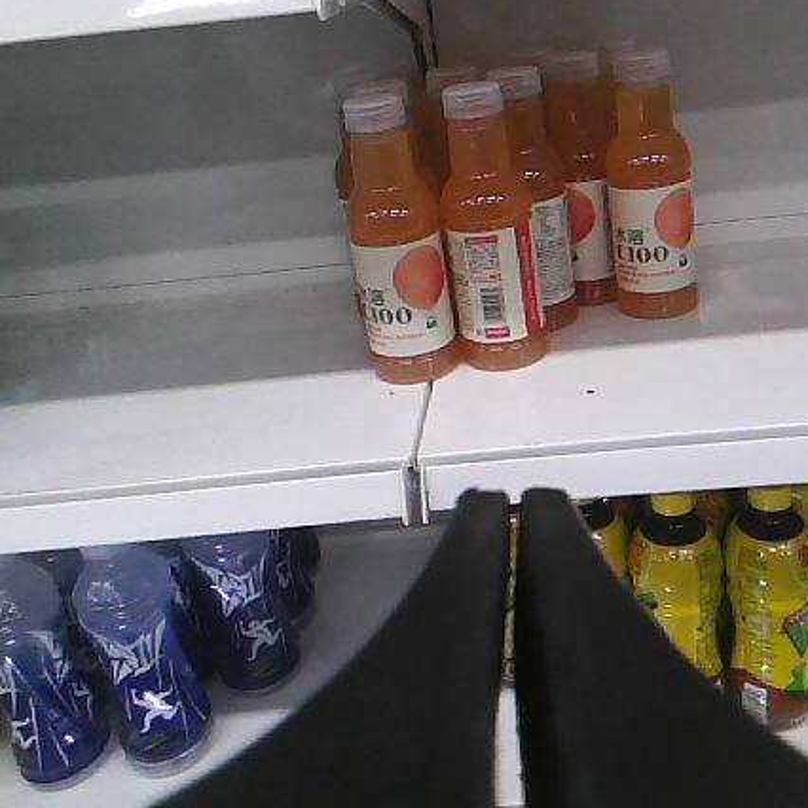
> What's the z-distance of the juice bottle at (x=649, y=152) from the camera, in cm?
68.5 cm.
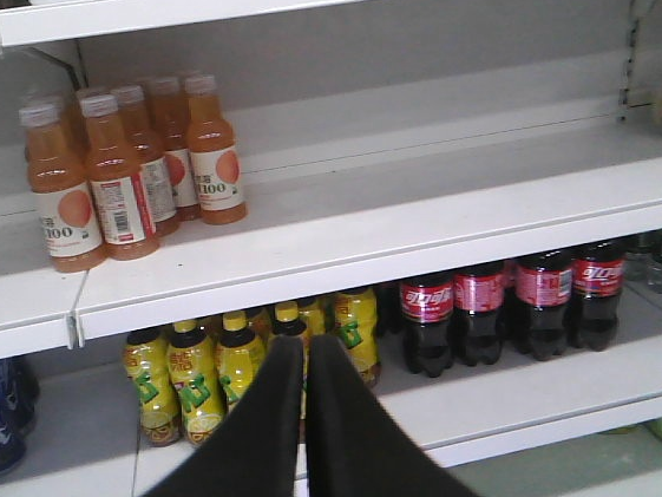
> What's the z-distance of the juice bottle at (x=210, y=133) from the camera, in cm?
76.7 cm.
